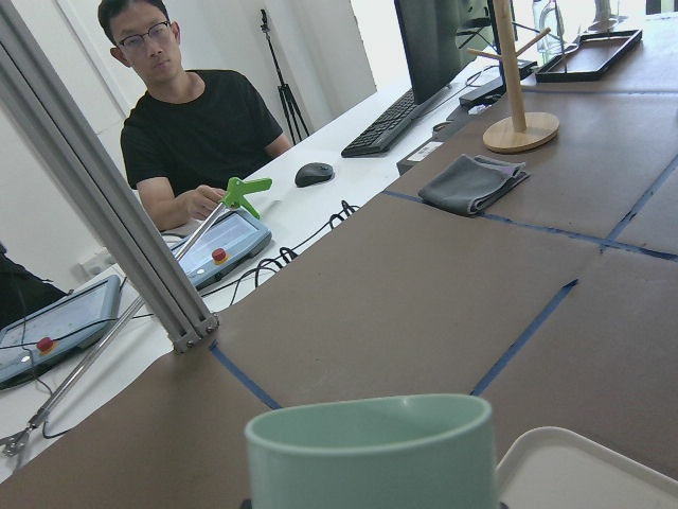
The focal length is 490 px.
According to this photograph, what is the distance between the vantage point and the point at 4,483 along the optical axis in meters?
0.608

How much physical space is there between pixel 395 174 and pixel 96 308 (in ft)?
2.384

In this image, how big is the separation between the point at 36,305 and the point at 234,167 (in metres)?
0.675

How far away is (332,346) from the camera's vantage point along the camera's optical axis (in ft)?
1.986

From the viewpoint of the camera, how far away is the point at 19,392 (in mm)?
955

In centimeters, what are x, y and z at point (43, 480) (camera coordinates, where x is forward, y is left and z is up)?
(58.9, 35.5, -26.9)

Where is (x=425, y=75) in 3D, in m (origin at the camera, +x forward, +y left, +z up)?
(1.062, -0.185, 0.391)

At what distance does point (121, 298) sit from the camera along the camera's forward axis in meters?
1.114

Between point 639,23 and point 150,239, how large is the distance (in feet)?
3.702

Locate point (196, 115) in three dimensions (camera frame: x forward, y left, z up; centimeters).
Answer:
(147.8, 42.9, 42.7)

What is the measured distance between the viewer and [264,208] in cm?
124.7

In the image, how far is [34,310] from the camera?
1303 mm

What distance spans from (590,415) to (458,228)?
342 millimetres

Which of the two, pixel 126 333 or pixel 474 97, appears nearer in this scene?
pixel 126 333

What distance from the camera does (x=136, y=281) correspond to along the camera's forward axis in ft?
2.072

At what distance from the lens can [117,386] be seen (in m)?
0.849

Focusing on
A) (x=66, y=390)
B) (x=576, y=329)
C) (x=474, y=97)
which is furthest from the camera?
(x=474, y=97)

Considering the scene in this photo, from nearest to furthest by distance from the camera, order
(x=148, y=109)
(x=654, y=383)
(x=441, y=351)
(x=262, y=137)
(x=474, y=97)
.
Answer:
(x=654, y=383)
(x=441, y=351)
(x=474, y=97)
(x=148, y=109)
(x=262, y=137)

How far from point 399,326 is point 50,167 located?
435 millimetres

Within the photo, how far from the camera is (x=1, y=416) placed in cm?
90.7

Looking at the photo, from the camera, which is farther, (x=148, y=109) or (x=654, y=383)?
(x=148, y=109)

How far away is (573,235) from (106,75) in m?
2.365
